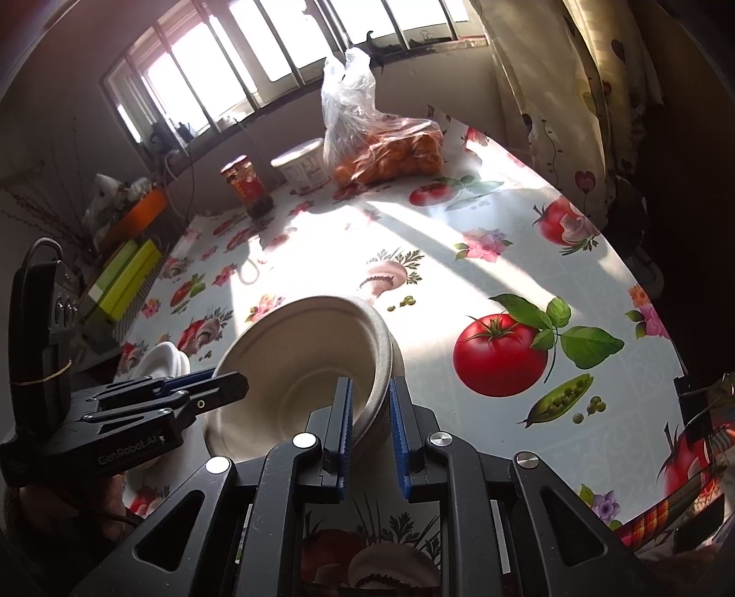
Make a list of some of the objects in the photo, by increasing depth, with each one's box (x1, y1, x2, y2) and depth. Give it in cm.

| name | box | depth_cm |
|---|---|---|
| plastic bag of oranges | [322, 48, 443, 187] | 42.3 |
| white plastic lid | [271, 138, 324, 168] | 49.0 |
| glass jar | [220, 155, 274, 219] | 49.2 |
| white plastic tub | [271, 138, 330, 195] | 49.7 |

